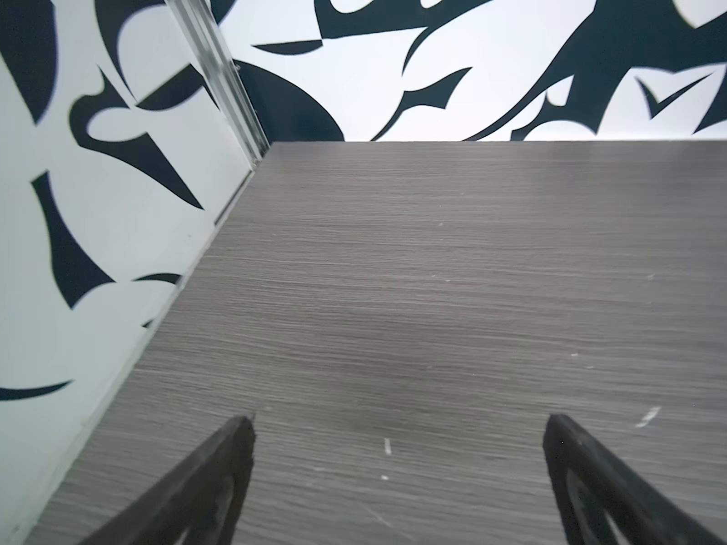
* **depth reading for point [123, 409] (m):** 0.289
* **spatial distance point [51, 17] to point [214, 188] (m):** 0.219
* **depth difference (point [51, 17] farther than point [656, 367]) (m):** 0.080
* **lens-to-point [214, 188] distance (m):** 0.488
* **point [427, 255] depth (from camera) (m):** 0.321
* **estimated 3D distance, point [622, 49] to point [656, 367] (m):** 0.357
